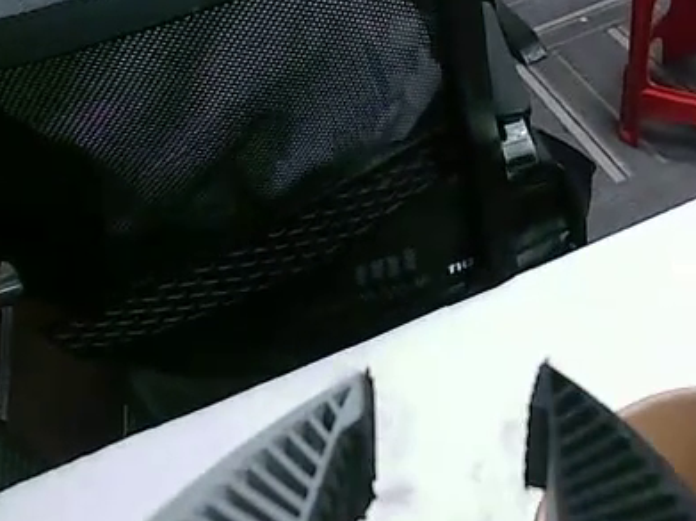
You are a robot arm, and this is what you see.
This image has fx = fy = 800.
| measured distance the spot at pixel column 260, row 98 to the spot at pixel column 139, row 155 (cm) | 9.5 |
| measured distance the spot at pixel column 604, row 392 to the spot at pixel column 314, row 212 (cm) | 35.8 |
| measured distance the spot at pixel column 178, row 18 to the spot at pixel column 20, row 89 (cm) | 10.9 |
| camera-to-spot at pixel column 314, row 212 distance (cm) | 69.8 |
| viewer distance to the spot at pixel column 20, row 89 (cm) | 49.1 |
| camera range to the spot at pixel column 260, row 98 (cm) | 55.8 |
